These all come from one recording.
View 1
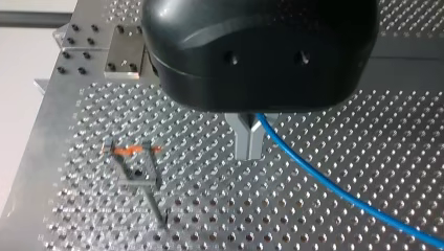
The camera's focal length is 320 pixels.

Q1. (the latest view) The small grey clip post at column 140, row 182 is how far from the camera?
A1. 245 mm.

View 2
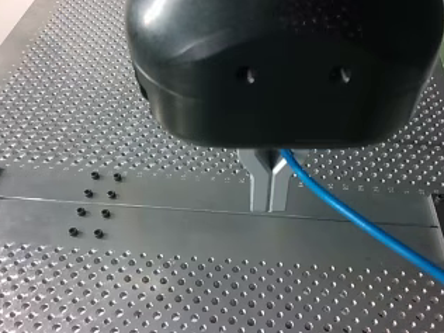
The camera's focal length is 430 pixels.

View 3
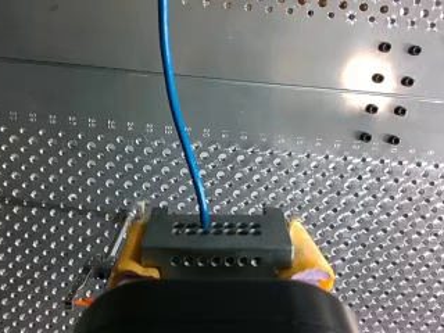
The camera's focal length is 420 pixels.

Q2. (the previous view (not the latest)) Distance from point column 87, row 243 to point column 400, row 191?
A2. 406 mm.

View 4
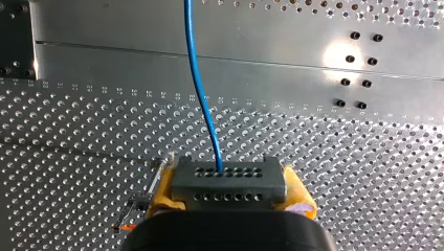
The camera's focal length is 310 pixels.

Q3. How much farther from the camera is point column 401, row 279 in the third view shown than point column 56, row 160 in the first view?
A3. 112 mm.

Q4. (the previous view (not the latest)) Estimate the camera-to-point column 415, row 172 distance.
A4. 460 mm.

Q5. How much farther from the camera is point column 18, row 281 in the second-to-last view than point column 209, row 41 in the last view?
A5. 68 mm.

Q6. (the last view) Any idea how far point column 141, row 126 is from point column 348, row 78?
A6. 294 mm.

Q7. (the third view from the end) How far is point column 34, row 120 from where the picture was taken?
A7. 659 mm.

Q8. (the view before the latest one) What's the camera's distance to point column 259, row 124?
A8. 439 mm.

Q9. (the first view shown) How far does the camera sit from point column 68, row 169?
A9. 381 mm.

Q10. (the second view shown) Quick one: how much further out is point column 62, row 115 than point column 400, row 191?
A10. 104 mm.

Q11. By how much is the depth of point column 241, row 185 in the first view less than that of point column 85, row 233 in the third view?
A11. 89 mm.

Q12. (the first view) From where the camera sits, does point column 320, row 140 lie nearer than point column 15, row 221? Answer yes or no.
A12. No.

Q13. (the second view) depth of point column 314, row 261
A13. 491 mm.

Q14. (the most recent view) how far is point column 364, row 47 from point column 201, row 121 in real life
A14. 240 mm.

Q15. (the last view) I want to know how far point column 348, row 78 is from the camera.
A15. 431 mm.

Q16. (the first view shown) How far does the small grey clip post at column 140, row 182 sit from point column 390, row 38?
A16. 479 mm.

